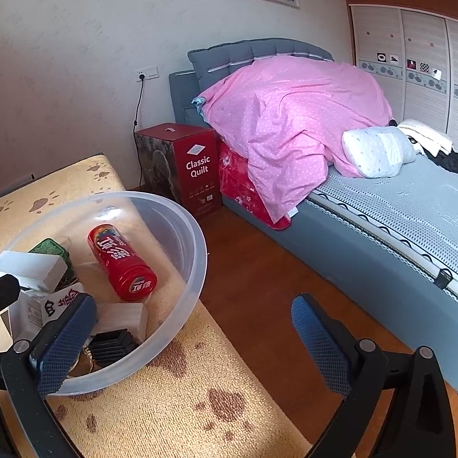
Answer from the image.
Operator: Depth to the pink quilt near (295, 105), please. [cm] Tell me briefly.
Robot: The z-distance from the camera to the pink quilt near (295, 105) is 84.9 cm.
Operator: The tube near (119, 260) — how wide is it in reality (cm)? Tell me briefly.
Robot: Measured across, the tube near (119, 260) comes to 3.0 cm.
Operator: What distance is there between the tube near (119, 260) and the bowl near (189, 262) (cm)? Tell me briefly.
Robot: The distance of the tube near (119, 260) from the bowl near (189, 262) is about 5.6 cm.
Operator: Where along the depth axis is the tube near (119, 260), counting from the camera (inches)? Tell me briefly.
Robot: The distance between the lens and the tube near (119, 260) is 7.3 in.
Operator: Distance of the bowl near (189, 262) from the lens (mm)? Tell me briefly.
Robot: The bowl near (189, 262) lies at roughly 181 mm from the camera.
